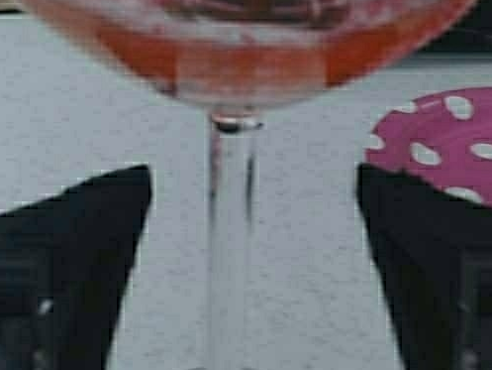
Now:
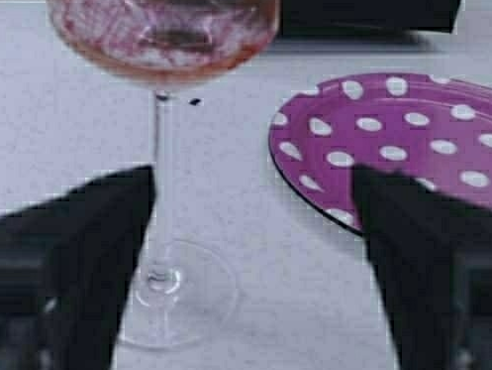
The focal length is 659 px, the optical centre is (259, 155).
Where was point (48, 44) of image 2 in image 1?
[63, 61]
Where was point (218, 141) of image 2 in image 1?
[292, 177]
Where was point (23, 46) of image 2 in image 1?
[33, 64]
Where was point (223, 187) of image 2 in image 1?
[309, 243]
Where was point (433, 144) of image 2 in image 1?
out of view
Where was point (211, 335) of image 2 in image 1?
out of view
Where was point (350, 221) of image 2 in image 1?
out of view
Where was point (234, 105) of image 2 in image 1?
[305, 130]
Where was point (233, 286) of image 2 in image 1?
out of view
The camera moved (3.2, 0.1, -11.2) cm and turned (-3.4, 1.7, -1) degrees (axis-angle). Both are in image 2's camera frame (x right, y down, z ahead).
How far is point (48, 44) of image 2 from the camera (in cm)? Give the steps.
Match in image 1: (63, 61)
Lens distortion: small
Without the rotation = (63, 61) rotated by (3.4, -1.7, 1) degrees = (41, 16)
Shift in y = 16 - 44 = -28 px
Pixels from centre = 16 - 155 = -139 px
Depth = (focal length * move down - pixels from centre * move ahead) / shift = (659 * 0.1 - (-139) * (-11.2)) / (-28) = (65.9 - 1556.8) / (-28) = -1490.9 / (-28) = 53.2 cm
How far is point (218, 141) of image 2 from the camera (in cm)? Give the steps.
Match in image 1: (292, 177)
Lens distortion: small
Without the rotation = (292, 177) rotated by (3.4, -1.7, 1) degrees = (272, 138)
Shift in x = 272 - 218 = 54 px
Pixels from centre = 272 - 259 = 13 px
Depth = (focal length * move right - pixels from centre * move ahead) / shift = (659 * 3.2 - 13 * (-11.2)) / 54 = (2108.8 - (-145.6)) / 54 = 2254.4 / 54 = 41.7 cm
